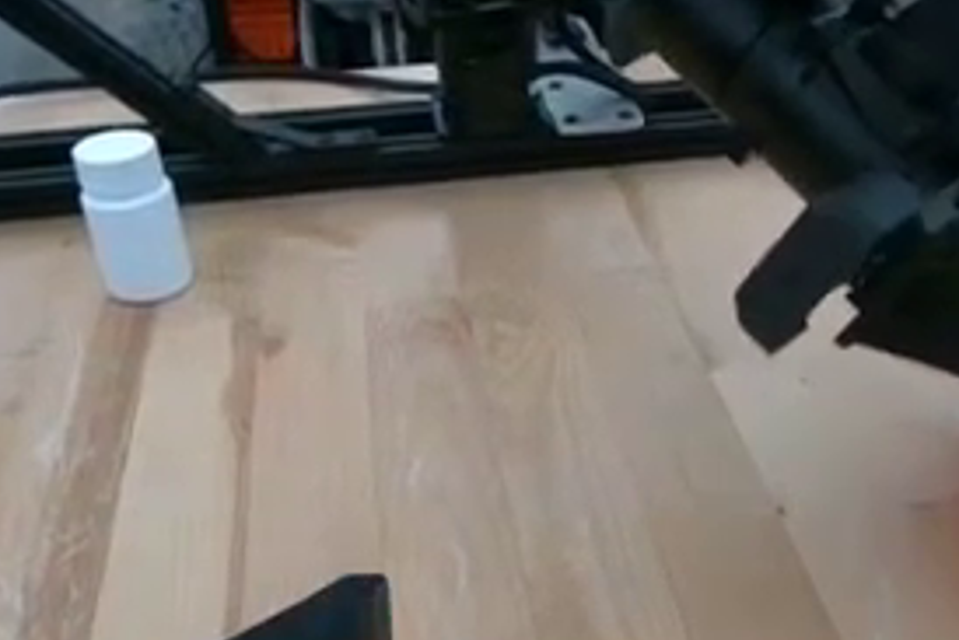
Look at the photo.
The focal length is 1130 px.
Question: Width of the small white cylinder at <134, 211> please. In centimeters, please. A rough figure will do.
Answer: about 4 centimeters

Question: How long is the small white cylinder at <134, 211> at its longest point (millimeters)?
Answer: about 79 millimeters

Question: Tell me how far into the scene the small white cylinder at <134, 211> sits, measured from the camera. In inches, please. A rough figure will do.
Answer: about 20 inches

